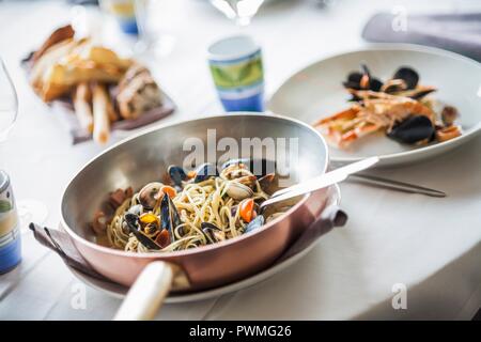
Q: How far apart, point to point, are the white plate located at x=213, y=292 and the grey napkin located at x=84, y=267? Answer in mm.
A: 133 mm.
Q: Which lies at the greater depth: the blue paper cup located at x=237, y=73 or the linguine pasta located at x=191, y=213?
A: The blue paper cup.
Q: Find which of the copper pan located at x=198, y=261 and the breadstick located at x=101, y=114 lies farther from the camera.
A: The breadstick.
Q: Estimate depth: the grey napkin located at x=84, y=267. Answer in mm.
A: 862 mm.
Q: Depth reading at the white plate located at x=213, y=292? Answer in mm.
A: 817 mm.
